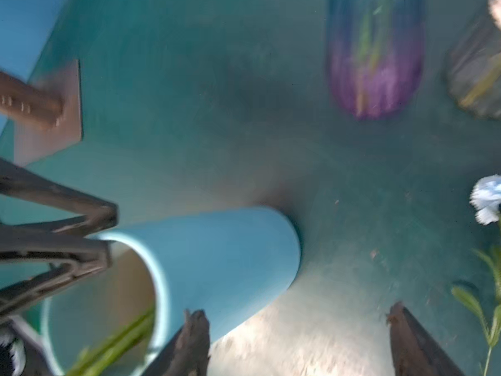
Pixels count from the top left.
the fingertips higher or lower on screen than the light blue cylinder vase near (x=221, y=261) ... lower
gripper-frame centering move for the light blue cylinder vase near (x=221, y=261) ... 45 mm to the left, then 37 mm down
